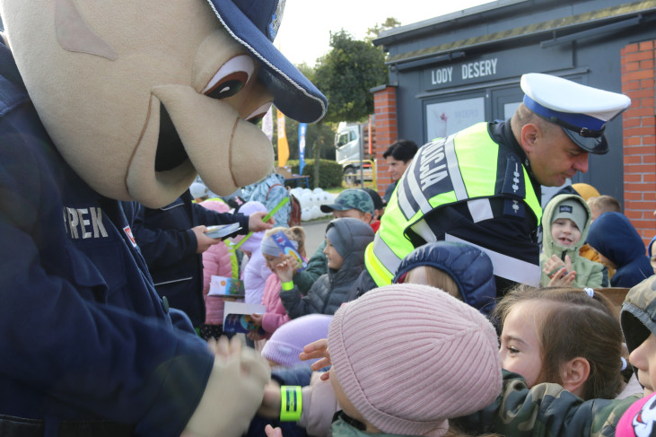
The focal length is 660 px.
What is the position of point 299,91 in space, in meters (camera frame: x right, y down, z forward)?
(-0.05, -0.21, 1.07)

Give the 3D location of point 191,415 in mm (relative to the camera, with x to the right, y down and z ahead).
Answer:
(-191, 277, 925)

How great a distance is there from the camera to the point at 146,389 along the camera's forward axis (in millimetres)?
919

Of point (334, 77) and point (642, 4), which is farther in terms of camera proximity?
point (334, 77)

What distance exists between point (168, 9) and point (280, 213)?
12.7ft

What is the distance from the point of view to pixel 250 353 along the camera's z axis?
1.00m

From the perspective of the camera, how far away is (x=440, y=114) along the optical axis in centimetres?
714

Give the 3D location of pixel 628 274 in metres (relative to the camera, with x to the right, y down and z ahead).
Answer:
(1.68, 0.31, 3.62)

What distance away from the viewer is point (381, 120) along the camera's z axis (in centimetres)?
786

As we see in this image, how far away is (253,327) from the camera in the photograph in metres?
3.46

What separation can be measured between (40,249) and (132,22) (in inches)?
14.0

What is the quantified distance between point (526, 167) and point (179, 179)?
5.29 ft

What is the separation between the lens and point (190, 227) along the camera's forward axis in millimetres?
3065

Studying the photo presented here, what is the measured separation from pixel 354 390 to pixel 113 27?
65 centimetres

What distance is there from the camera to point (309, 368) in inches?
47.8

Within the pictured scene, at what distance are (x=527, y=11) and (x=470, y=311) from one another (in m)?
5.71

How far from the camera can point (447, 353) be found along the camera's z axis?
0.99 metres

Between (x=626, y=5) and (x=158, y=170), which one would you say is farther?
(x=626, y=5)

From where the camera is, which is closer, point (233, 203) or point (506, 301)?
point (506, 301)

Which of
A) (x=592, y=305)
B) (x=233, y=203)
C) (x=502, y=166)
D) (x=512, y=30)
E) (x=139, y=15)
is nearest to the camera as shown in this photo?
(x=139, y=15)

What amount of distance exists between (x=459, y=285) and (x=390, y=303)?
92cm

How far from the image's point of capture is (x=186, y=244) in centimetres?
294

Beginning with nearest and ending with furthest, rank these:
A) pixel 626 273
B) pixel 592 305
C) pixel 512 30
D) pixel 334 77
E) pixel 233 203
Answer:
1. pixel 592 305
2. pixel 626 273
3. pixel 233 203
4. pixel 512 30
5. pixel 334 77
